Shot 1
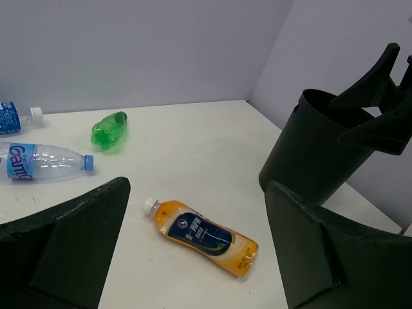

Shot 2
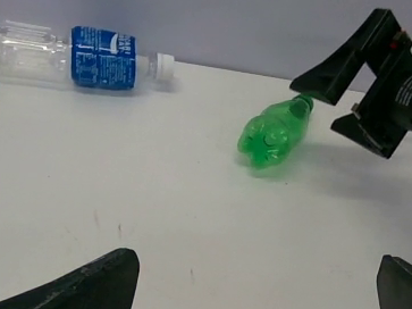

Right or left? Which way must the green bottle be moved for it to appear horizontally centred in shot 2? Left.
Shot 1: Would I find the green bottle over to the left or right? Left.
